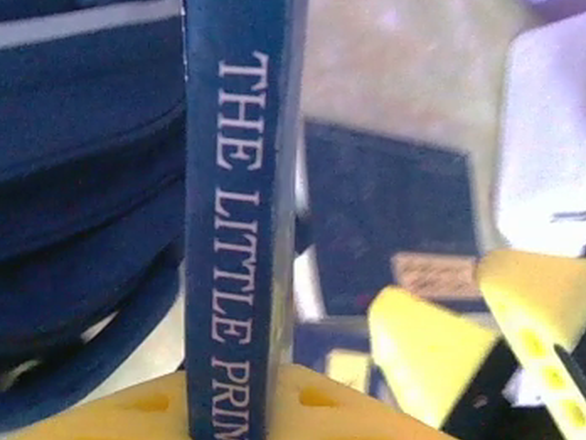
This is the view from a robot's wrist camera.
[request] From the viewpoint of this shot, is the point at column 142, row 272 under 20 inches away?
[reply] Yes.
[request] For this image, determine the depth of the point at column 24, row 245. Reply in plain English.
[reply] Estimated at 10.5 inches.
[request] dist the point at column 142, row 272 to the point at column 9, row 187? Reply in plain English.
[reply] My estimate is 2.7 inches.
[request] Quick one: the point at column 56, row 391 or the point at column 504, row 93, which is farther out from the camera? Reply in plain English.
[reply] The point at column 504, row 93, it's more distant.
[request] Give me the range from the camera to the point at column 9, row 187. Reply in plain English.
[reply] 10.4 inches.
